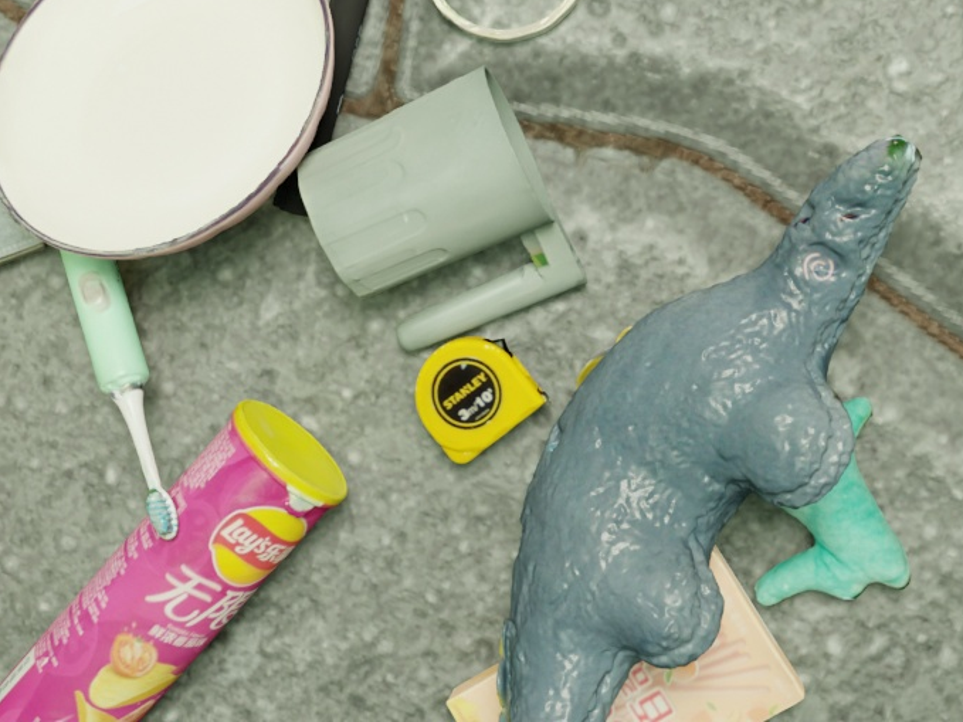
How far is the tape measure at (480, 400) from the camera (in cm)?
65.9
